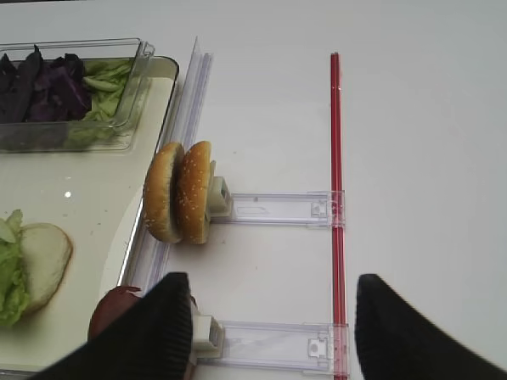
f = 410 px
How far left/right must the TCP travel to sit in line with the tray at (81,192)?
A: 19.8 cm right
B: 19.8 cm left
B
After a 20 cm push forward along its pointing axis, is the end effector still shy of the tray at (81,192)?
A: Yes
B: No
A
